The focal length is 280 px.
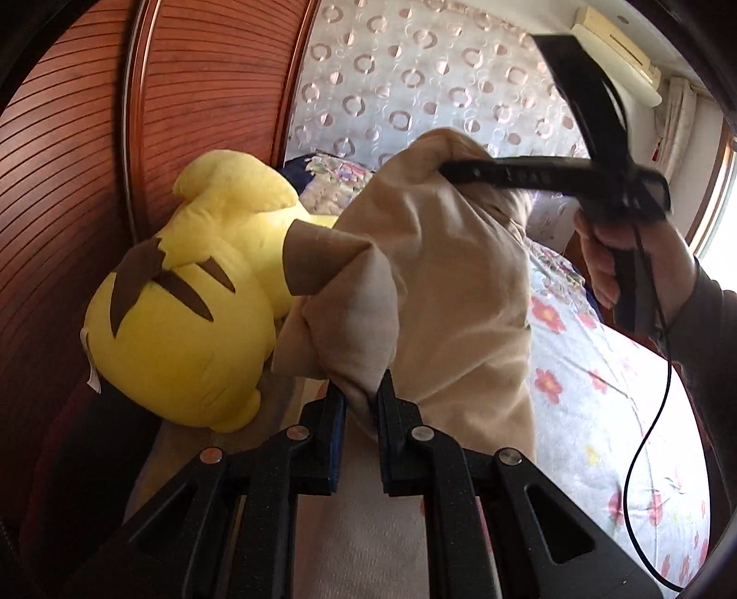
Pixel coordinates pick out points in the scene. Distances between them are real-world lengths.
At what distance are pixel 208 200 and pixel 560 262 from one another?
146.7 cm

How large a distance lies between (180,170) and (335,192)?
514 millimetres

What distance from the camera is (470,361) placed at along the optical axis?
0.131 m

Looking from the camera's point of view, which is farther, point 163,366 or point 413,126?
point 413,126

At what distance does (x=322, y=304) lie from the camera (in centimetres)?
10.1

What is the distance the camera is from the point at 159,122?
344 mm

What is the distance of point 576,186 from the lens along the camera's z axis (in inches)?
4.03

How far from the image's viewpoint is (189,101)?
386mm

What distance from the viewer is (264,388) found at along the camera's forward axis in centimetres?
37.3

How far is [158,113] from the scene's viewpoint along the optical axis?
0.326m

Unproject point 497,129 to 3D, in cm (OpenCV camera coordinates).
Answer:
(88.0, -116.2, 141.2)

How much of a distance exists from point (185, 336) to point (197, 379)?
0.145 ft

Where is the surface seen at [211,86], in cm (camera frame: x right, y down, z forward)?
(-33.4, -49.9, 42.0)

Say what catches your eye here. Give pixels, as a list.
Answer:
- dark sleeve [710, 350]
- slatted wooden panel [69, 184]

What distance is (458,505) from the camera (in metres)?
0.049

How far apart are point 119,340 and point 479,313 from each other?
289 millimetres

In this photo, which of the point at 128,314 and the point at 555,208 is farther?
the point at 555,208

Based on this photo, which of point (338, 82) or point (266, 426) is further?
point (338, 82)
